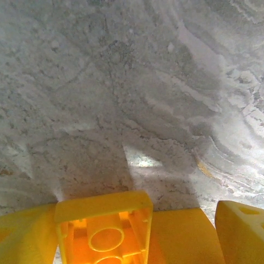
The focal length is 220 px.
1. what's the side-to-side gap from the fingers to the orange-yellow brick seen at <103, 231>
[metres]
left 0.013 m
